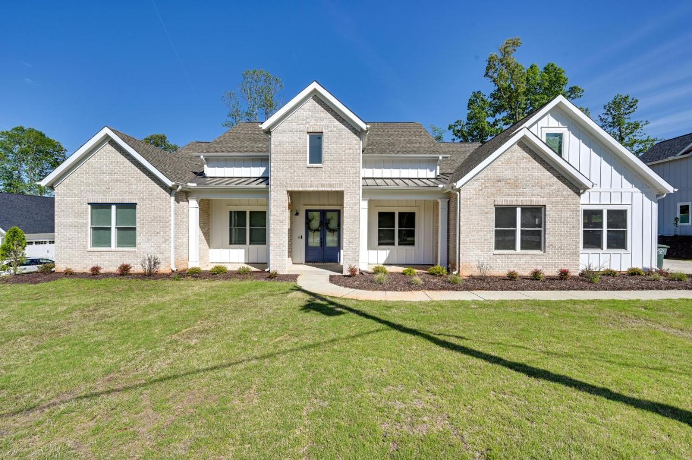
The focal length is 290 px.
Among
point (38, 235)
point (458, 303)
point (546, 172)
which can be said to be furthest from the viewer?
point (38, 235)

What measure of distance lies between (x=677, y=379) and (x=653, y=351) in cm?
105

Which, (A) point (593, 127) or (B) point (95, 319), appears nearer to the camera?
(B) point (95, 319)

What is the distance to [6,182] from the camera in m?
40.1

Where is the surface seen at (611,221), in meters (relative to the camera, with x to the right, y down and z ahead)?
(10.80, -0.34, 11.66)

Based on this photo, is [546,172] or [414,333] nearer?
[414,333]

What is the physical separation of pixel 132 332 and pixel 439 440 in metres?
5.70

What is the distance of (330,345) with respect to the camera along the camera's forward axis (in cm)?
480

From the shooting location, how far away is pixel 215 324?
5.89 meters

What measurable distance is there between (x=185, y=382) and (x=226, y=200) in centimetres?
1123

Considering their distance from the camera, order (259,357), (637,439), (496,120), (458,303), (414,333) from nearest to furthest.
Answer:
(637,439) → (259,357) → (414,333) → (458,303) → (496,120)

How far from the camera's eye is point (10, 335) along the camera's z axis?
17.5 ft

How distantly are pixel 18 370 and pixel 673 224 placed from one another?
30.6 metres

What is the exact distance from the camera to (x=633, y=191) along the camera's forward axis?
11578 mm

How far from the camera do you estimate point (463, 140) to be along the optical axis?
3269cm

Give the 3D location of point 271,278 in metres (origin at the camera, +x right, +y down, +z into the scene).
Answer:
(-2.73, 1.79, 10.47)

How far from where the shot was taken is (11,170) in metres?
40.5

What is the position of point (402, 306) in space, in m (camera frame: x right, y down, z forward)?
(1.38, 1.88, 7.02)

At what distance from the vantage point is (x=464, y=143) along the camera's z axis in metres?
18.1

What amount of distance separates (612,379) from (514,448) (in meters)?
2.21

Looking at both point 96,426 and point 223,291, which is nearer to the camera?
point 96,426

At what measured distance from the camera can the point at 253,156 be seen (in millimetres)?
13617

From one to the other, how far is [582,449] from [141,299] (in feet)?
30.6
